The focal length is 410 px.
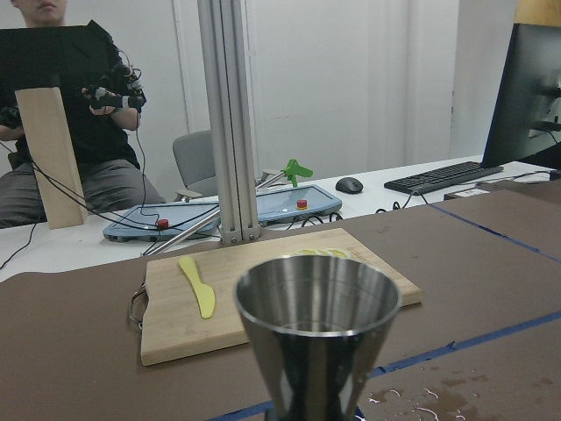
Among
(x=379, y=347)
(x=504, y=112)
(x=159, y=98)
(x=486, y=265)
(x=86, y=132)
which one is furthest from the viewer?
(x=159, y=98)

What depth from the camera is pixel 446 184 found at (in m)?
1.308

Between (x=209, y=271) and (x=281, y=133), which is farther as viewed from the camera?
(x=281, y=133)

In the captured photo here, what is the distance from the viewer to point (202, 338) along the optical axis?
0.436m

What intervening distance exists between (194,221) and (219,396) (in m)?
0.739

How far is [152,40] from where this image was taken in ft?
7.635

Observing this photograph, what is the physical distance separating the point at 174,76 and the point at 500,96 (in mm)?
1957

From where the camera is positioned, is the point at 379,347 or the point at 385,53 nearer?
the point at 379,347

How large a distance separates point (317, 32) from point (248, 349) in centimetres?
254.5

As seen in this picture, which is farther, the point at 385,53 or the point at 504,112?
the point at 385,53

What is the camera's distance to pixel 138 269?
0.650m

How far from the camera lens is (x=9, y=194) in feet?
4.416

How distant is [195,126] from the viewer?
99.58 inches

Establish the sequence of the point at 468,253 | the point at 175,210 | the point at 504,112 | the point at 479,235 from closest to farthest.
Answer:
1. the point at 468,253
2. the point at 479,235
3. the point at 504,112
4. the point at 175,210

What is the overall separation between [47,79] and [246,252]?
0.848 m

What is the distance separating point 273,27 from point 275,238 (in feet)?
7.092

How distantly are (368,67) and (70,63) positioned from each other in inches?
83.86

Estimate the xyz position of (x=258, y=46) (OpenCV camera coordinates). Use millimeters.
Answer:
(-142, -1026, 2523)

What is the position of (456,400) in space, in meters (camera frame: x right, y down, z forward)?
(0.152, 0.163, 0.352)

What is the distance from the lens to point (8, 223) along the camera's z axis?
1297mm

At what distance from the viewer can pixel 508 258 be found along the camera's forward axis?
0.598m

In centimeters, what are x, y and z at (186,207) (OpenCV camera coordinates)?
(-27.9, -1.6, 120.2)

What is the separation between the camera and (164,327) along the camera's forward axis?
0.458 metres
